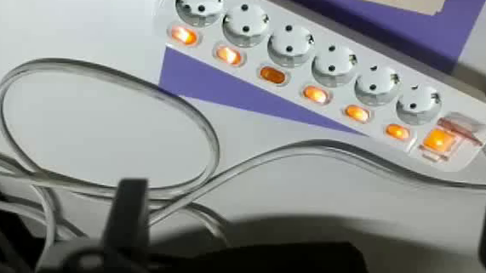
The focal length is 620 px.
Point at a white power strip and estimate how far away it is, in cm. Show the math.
Position in the image: (223, 21)
Edge pixels: (307, 107), (346, 27)
Size in pixels = √((346 - 307)² + (107 - 27)²) = 89 px
Actual size ≈ 7.8 cm
Distance from the camera = focal length × actual size / size in pixels = 620 × 7.8 / 89 = 54.3 cm
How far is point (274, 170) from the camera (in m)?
0.634
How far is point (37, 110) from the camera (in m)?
0.609
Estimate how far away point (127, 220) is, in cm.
13.3
